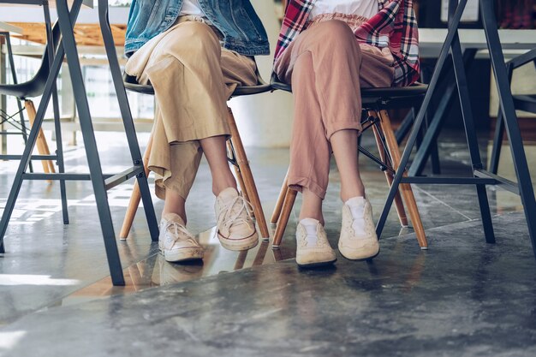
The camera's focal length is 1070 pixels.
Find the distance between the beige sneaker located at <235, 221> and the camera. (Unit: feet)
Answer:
about 8.9 ft
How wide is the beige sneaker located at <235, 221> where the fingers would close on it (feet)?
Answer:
about 0.3 ft
